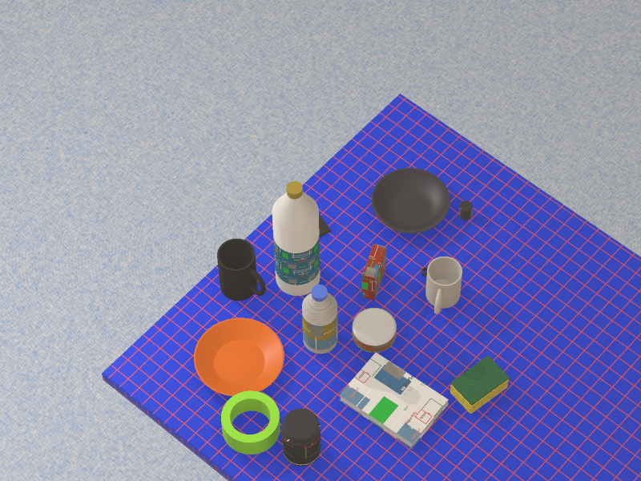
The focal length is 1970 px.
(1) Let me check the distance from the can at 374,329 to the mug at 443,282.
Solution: About 19 centimeters.
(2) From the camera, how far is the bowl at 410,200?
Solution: About 399 centimeters.
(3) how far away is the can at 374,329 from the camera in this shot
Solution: About 379 centimeters.
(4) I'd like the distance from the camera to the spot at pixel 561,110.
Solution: About 512 centimeters.
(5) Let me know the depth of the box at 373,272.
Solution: About 380 centimeters.
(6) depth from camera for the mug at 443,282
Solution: About 388 centimeters.
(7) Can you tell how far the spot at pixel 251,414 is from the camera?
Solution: About 373 centimeters.
